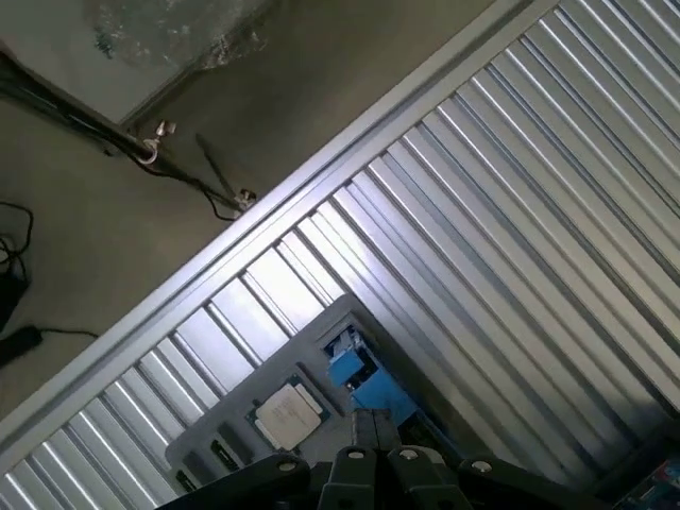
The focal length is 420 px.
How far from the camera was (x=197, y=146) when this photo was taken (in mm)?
1218

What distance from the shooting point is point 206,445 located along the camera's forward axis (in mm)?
341

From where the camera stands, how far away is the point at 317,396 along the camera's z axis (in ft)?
1.090

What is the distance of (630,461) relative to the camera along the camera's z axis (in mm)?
333

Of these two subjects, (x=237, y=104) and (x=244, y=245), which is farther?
(x=237, y=104)

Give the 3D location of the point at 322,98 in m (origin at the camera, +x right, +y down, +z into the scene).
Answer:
(-0.049, -0.472, 1.217)

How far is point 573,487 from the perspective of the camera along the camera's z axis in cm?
34.3

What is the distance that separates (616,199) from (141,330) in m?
0.423

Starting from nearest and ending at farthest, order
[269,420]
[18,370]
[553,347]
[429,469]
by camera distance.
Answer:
[429,469]
[269,420]
[553,347]
[18,370]

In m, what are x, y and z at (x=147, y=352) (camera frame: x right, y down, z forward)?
(-0.164, 0.079, 0.355)

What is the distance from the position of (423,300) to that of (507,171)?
0.436 ft

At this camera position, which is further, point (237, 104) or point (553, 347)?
point (237, 104)

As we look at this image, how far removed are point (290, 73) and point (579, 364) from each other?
1137mm

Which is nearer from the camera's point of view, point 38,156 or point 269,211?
point 269,211

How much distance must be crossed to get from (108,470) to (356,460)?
344 millimetres

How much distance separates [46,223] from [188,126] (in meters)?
0.502

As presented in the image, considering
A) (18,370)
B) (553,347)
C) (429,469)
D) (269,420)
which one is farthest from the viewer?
(18,370)

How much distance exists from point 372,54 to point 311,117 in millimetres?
261

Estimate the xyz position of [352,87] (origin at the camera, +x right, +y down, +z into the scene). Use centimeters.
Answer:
(3.8, -50.3, 121.8)

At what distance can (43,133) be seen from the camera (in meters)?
1.229

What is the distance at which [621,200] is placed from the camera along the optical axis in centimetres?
35.6

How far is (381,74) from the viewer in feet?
4.003

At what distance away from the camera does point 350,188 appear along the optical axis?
1.197ft
